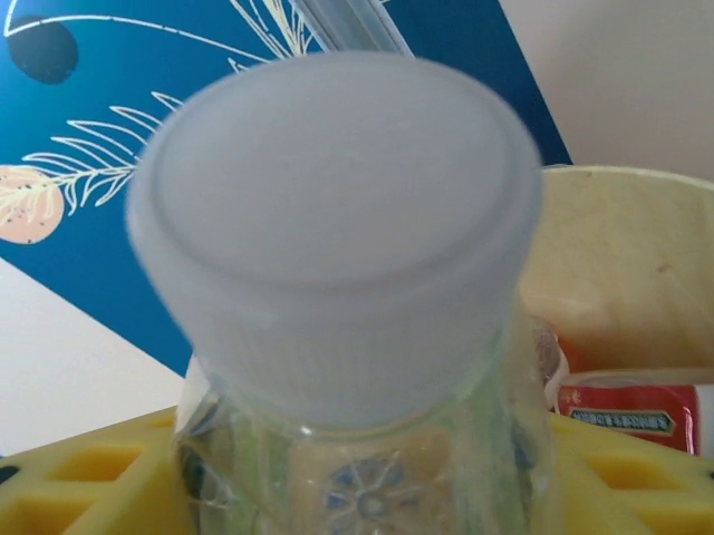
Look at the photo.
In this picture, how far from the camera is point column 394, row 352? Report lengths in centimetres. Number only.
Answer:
6.8
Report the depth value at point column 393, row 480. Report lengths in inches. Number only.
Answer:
2.5
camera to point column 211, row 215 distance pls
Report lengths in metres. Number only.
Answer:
0.070
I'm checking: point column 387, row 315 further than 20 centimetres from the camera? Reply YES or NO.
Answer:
NO.
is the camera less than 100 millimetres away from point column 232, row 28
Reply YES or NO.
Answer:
NO.
